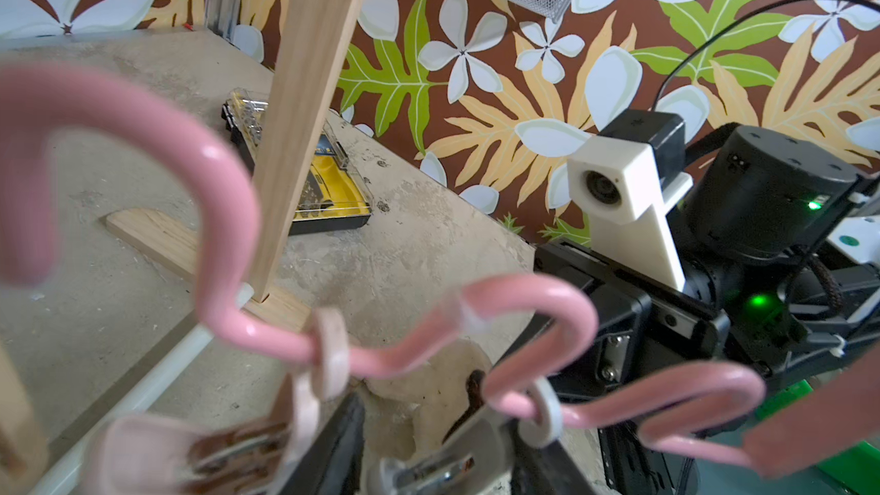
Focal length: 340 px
move needed by the fingertips to reach the grey clip seen at <430, 471>, gripper frame
Roughly is fine. Write numbers in words. Two millimetres left, six millimetres down, twelve millimetres back.
